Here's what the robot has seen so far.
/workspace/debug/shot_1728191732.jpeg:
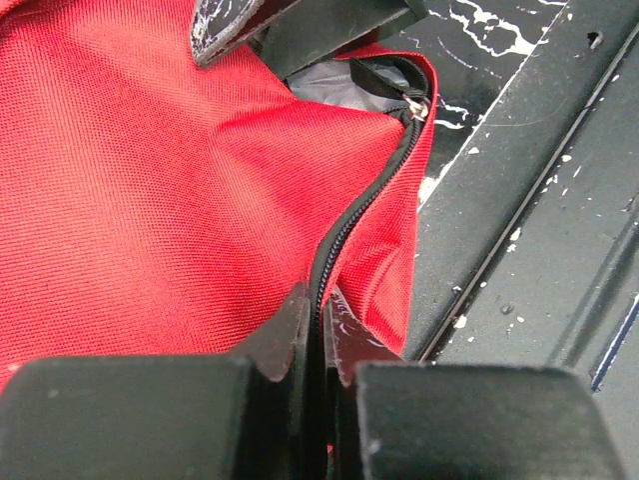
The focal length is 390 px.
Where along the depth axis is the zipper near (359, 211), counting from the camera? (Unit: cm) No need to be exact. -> Around 13cm
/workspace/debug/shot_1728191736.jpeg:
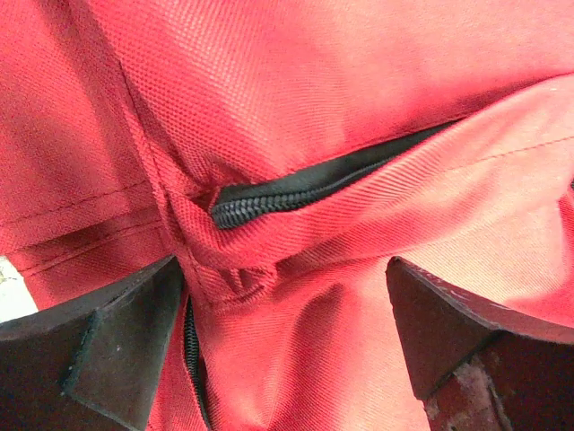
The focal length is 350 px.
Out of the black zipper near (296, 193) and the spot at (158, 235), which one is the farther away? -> The spot at (158, 235)
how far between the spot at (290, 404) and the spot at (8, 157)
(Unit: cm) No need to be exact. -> Around 15cm
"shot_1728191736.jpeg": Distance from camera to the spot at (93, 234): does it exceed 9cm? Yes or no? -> Yes
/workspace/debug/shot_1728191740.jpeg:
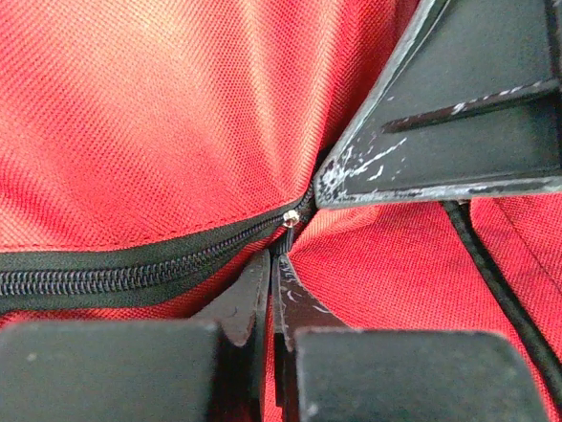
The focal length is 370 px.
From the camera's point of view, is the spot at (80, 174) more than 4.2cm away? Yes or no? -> Yes
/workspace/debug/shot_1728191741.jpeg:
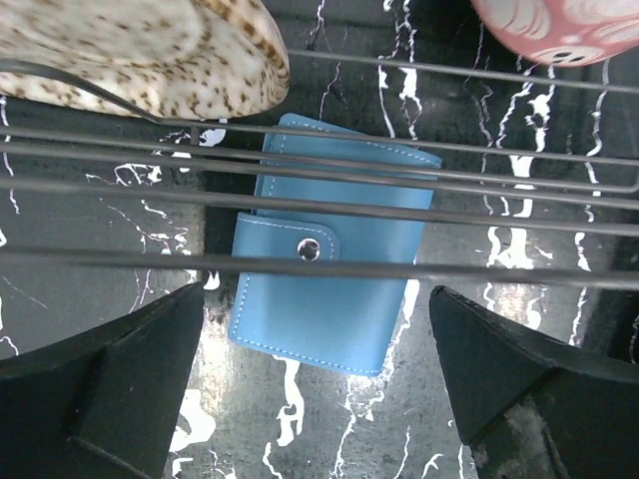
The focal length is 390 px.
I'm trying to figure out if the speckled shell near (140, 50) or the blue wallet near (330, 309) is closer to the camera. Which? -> The speckled shell
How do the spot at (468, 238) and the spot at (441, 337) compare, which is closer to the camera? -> The spot at (441, 337)
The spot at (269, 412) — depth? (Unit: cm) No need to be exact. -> Around 20cm
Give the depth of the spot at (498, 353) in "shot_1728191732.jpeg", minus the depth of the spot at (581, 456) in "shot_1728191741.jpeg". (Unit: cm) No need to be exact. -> 10cm
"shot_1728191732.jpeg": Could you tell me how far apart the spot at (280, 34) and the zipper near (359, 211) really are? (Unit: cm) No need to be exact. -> Around 10cm
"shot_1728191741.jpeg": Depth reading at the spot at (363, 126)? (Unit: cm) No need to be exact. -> Around 18cm
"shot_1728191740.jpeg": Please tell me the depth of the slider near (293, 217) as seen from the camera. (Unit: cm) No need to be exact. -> Around 13cm
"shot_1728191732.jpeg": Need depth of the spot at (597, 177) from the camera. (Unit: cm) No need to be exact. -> Around 19cm
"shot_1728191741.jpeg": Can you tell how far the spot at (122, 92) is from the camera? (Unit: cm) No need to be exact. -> Around 15cm
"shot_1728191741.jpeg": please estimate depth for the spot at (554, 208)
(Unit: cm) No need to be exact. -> Around 19cm
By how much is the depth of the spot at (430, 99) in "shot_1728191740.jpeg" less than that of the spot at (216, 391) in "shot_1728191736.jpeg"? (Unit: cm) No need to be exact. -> 5cm
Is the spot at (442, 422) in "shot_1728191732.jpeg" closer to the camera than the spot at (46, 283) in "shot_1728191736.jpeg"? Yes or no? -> Yes
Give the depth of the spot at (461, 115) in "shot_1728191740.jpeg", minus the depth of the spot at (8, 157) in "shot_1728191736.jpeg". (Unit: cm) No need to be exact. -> -2cm
